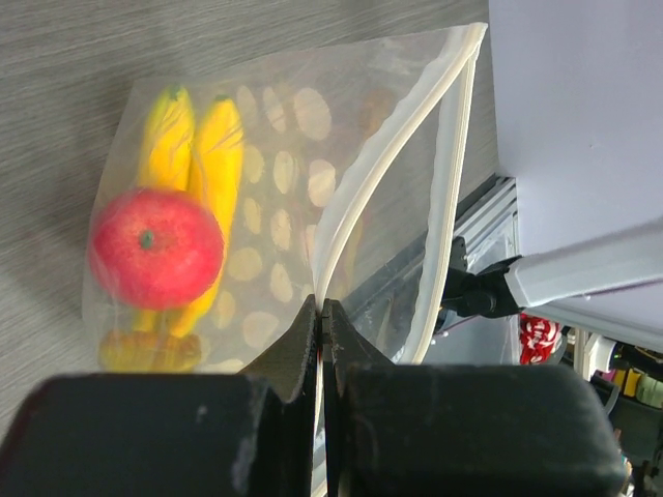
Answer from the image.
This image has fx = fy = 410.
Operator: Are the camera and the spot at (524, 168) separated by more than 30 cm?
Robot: yes
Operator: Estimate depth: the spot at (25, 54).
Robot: 25.9 cm
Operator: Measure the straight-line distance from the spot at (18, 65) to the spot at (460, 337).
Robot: 71.1 cm
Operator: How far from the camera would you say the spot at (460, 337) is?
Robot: 74.6 cm
